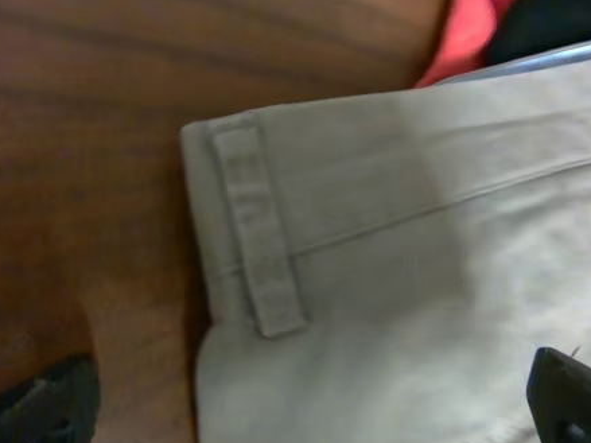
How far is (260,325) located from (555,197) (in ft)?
0.333

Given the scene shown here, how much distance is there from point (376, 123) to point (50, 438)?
4.15 inches

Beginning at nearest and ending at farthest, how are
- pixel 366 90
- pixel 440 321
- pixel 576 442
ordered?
pixel 576 442, pixel 440 321, pixel 366 90

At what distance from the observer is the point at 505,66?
0.139 m

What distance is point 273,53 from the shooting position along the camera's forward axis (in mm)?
127

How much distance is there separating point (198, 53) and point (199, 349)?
0.255 feet

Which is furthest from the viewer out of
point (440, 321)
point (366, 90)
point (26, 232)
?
point (366, 90)

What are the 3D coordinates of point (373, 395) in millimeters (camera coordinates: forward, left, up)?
(114, -21, -46)

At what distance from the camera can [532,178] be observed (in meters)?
0.134

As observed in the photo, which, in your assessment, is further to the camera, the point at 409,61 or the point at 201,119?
the point at 409,61

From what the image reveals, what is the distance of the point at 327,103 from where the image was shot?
4.60 inches

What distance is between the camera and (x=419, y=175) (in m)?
0.124

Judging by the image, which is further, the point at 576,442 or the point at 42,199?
the point at 42,199

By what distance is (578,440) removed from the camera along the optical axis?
2.94 inches

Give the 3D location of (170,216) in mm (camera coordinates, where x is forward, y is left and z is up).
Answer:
(112, 32, 1)

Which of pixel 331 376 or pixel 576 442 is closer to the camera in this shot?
pixel 576 442

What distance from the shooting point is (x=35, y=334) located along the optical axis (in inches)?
3.82

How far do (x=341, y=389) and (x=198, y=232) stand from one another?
5.5cm

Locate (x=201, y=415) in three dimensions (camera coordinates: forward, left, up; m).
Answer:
(0.111, 0.024, -0.049)

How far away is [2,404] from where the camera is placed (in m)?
0.073

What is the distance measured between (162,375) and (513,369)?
0.101 meters

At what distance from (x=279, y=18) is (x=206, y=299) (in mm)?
83

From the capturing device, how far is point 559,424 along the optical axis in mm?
79
